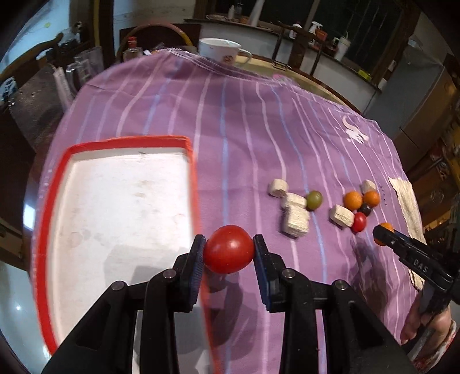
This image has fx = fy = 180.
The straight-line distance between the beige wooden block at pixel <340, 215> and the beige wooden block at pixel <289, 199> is 3.4 inches.
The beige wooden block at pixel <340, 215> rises 0.8 inches from the table.
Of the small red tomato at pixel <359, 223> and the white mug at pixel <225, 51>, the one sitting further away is the white mug.
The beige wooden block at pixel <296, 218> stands 1.1 inches high.
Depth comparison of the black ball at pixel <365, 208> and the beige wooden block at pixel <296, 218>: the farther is the black ball.
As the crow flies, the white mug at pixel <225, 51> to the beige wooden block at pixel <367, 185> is 16.7 inches.
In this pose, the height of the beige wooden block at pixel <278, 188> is 0.7 inches.
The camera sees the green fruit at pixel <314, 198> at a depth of 8.8 inches.
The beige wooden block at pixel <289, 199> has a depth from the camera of 8.3 inches.
